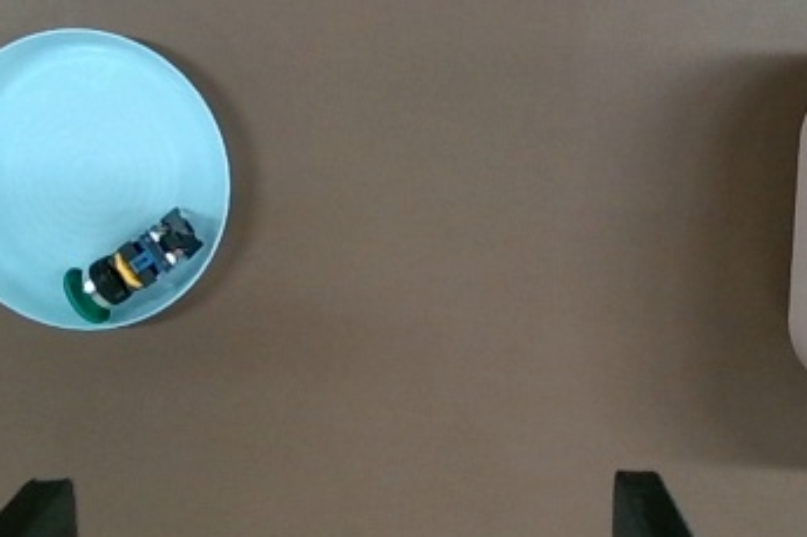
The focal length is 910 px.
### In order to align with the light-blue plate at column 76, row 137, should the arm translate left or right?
Left.

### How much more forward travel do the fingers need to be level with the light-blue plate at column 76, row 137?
About 40.1 centimetres.

